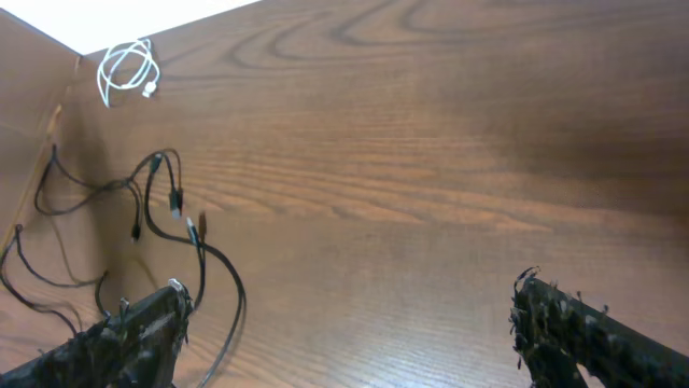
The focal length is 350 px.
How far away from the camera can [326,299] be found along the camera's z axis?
1.175ft

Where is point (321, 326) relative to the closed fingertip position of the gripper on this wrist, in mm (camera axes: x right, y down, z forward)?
(-20, 100, 258)

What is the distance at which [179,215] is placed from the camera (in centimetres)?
49.6

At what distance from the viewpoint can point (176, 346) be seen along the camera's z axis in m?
0.09

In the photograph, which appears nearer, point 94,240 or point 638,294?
point 638,294

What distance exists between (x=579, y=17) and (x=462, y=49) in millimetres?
106

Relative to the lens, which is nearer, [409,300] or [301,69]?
[409,300]

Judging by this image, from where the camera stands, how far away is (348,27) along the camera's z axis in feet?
1.50

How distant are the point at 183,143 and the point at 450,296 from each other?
1.467 feet

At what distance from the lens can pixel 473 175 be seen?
0.33 m

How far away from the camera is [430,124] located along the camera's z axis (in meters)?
0.36

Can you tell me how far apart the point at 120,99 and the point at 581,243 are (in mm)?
771

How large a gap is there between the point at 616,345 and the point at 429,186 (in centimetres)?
28.6

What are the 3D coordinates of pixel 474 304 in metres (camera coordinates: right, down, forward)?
(0.113, 0.095, 0.296)

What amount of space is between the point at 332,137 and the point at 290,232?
4.79 inches

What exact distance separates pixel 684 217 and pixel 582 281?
0.08 m

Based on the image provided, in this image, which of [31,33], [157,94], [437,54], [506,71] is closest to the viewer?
[506,71]

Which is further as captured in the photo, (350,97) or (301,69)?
(301,69)

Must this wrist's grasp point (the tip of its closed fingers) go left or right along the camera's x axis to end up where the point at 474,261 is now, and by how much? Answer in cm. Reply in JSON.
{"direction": "right", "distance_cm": 11.7}

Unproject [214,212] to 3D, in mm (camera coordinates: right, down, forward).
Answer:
(-170, 28, 467)

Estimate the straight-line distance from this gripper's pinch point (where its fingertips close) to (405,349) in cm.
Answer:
24.6

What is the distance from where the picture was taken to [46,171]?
728 mm

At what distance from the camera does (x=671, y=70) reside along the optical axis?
28.1 centimetres

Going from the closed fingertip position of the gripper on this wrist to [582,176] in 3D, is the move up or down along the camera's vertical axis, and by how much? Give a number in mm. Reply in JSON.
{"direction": "up", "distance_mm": 48}

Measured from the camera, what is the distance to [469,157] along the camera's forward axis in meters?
0.34

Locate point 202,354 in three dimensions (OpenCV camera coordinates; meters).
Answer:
(-0.163, 0.190, 0.408)

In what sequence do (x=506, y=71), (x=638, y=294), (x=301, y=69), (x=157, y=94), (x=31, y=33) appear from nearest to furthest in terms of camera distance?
(x=638, y=294), (x=506, y=71), (x=301, y=69), (x=157, y=94), (x=31, y=33)
